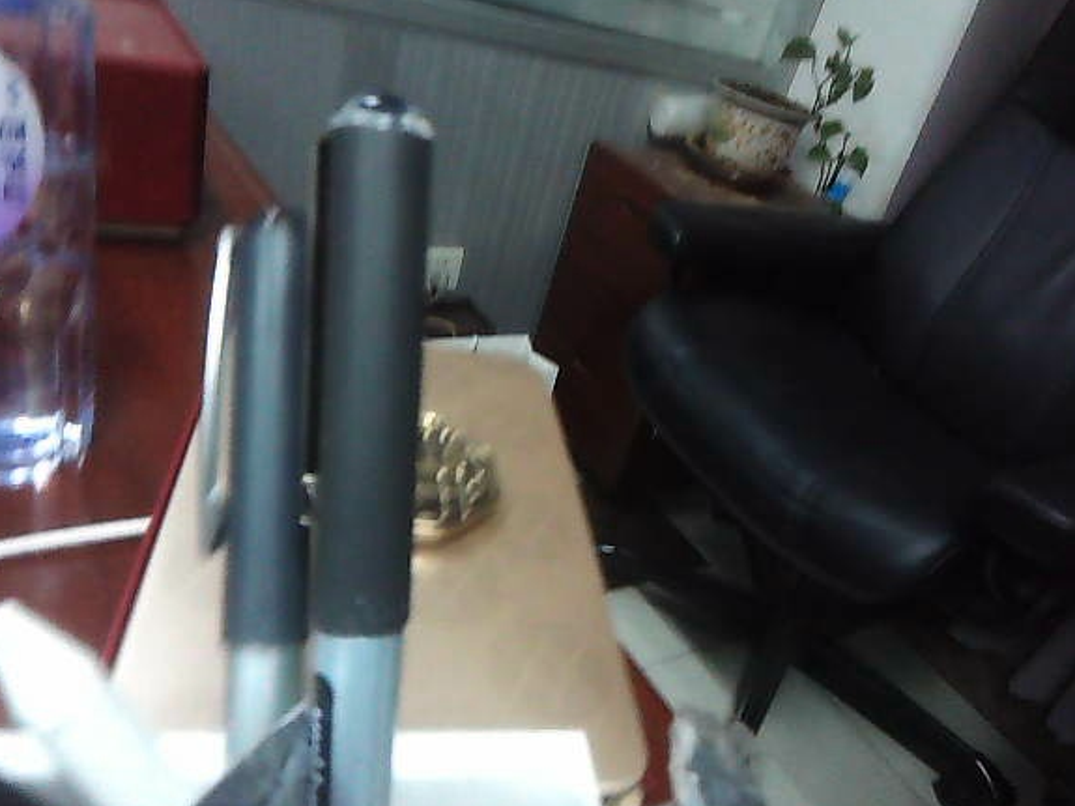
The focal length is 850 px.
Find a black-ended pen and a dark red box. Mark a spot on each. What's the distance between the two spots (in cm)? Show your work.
Black-ended pen: at (376, 146), depth ≈ 8.4 cm
Dark red box: at (152, 71), depth ≈ 40.4 cm
Gap in the image plane ≈ 22.4 cm
Depth gap = 40.4 - 8.4 = 32.0 cm
Total distance = √(gap in the image plane² + depth gap²) = √(22.4² + 32.0²) = 39.1 cm
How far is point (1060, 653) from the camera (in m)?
1.235
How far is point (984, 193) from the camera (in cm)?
123.4
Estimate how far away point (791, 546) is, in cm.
95.0
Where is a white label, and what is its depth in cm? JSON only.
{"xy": [2, 137], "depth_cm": 22.9}
